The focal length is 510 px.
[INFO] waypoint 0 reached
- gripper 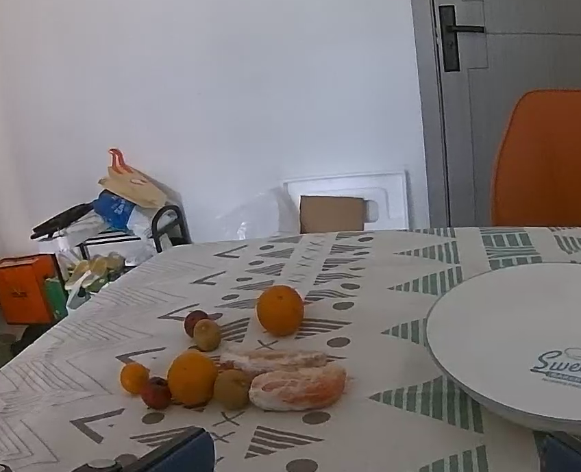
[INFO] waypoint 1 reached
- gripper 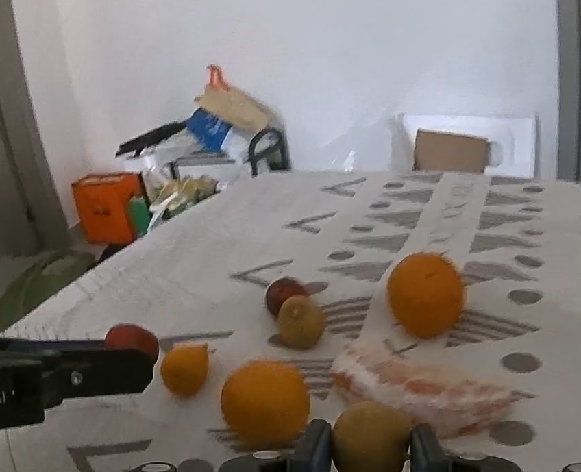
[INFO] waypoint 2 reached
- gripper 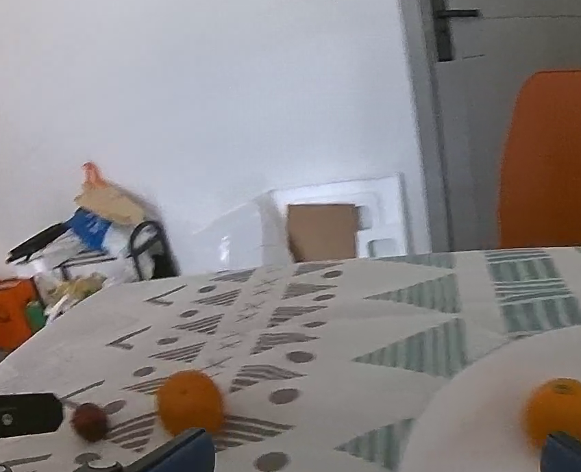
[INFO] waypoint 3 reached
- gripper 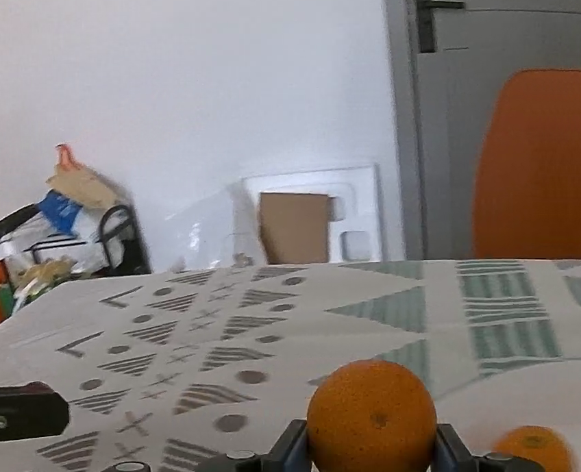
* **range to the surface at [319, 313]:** 0.38 metres
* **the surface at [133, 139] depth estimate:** 1.85 metres
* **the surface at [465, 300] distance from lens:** 0.36 metres
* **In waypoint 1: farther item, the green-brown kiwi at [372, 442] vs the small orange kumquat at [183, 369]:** the small orange kumquat
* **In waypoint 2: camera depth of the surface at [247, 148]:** 1.80 metres
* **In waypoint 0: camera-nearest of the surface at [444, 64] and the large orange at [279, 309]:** the large orange at [279, 309]
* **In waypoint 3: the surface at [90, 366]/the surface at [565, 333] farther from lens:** the surface at [90, 366]
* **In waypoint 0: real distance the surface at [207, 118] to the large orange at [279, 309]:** 1.69 metres
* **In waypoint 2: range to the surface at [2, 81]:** 2.03 metres
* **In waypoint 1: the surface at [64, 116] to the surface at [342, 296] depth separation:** 2.23 metres
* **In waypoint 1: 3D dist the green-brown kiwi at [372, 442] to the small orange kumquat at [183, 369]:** 0.15 metres
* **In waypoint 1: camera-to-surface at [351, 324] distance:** 0.28 metres
